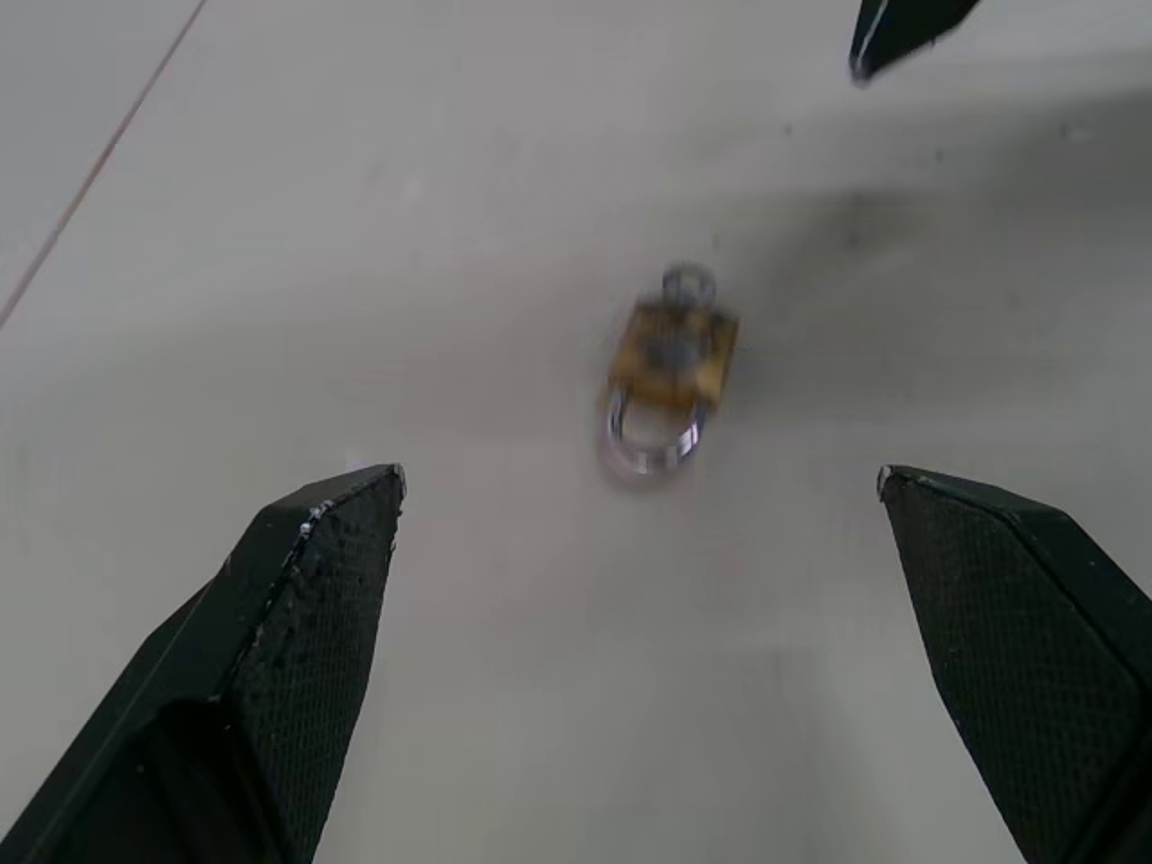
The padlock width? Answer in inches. 0.9 in
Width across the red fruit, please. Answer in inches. not in this picture
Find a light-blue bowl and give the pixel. no light-blue bowl in view
